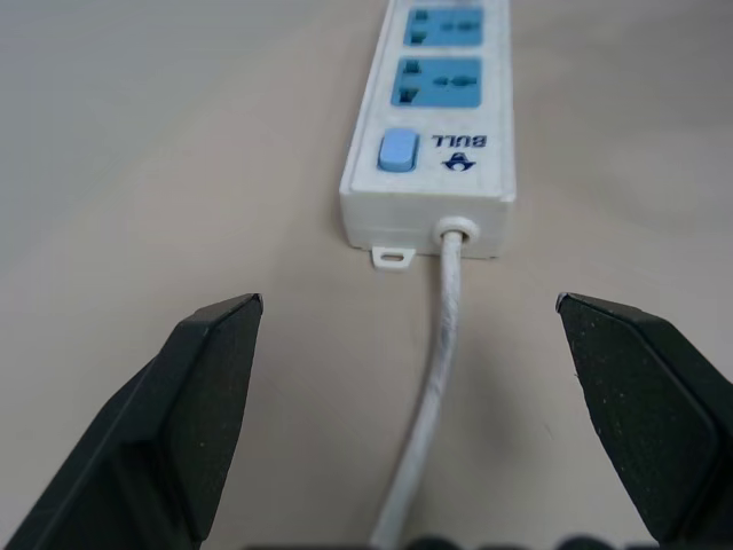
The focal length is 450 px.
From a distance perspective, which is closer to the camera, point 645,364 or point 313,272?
point 645,364

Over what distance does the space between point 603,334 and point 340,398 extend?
3.21 inches

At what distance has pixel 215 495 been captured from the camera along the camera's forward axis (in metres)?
0.075

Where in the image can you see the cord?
[441, 332]

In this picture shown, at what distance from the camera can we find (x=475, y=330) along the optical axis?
0.151 meters

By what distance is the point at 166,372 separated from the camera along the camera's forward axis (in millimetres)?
66

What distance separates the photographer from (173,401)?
62 millimetres

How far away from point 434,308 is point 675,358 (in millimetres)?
92

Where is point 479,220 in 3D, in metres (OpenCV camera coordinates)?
(0.038, -0.019, 0.152)

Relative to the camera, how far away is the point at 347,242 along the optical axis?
7.02 inches

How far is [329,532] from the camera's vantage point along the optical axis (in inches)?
4.75

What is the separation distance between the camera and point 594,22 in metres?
0.244

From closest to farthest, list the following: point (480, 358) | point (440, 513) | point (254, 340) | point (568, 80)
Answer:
point (254, 340) → point (440, 513) → point (480, 358) → point (568, 80)

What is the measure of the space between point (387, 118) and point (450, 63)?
0.041m

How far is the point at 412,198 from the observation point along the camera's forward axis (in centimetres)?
14.9

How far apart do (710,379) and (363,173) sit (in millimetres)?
114

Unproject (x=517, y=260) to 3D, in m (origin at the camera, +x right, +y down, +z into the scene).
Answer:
(0.055, -0.006, 0.166)

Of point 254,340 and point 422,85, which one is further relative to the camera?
point 422,85
